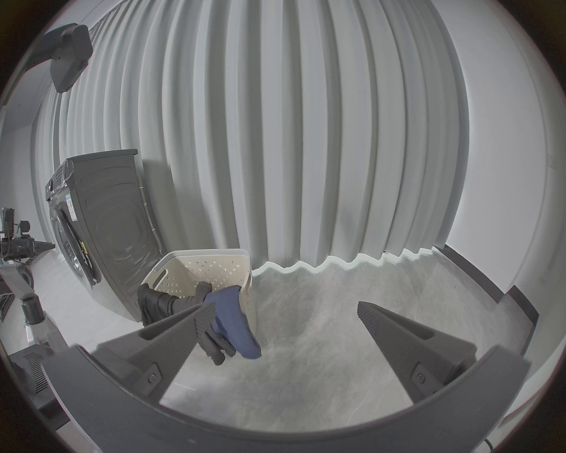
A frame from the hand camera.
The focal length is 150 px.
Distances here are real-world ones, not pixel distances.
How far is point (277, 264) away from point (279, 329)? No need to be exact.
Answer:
Approx. 18 inches
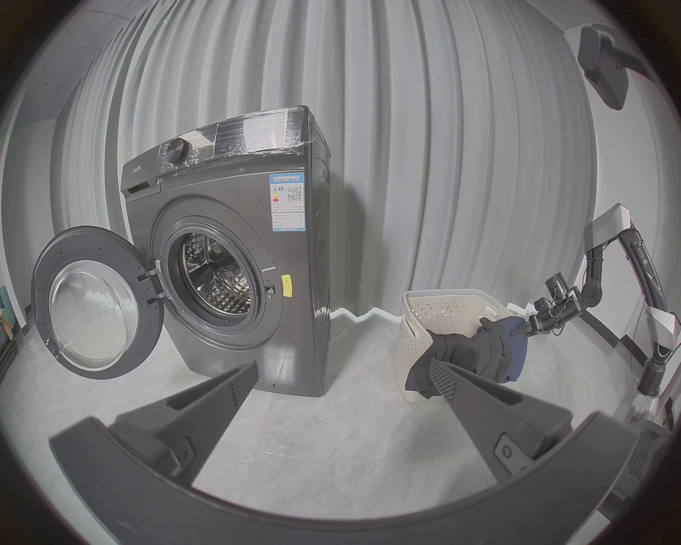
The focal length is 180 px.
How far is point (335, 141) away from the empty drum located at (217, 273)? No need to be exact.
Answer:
Approx. 31 inches
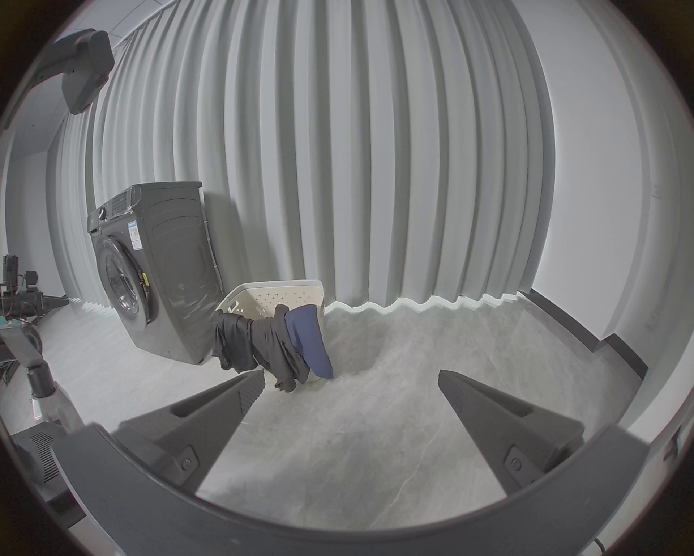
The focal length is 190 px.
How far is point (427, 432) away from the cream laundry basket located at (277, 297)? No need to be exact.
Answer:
Approx. 31 inches
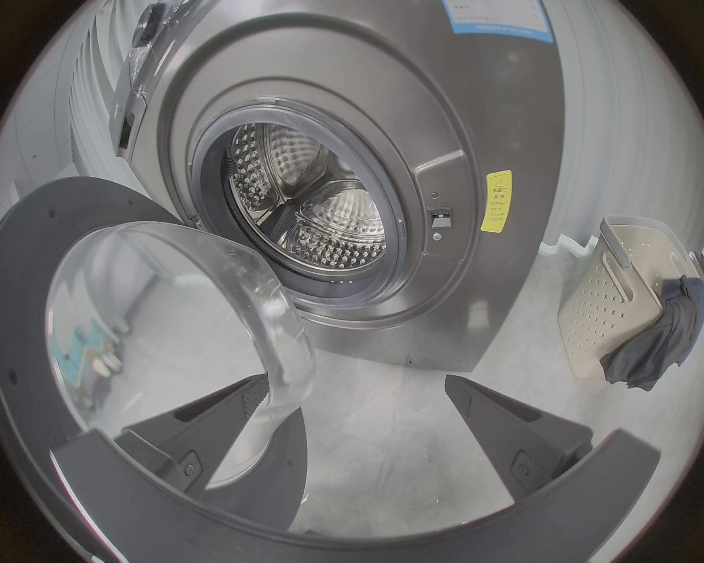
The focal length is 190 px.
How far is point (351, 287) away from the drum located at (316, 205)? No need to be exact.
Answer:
Approx. 13 inches
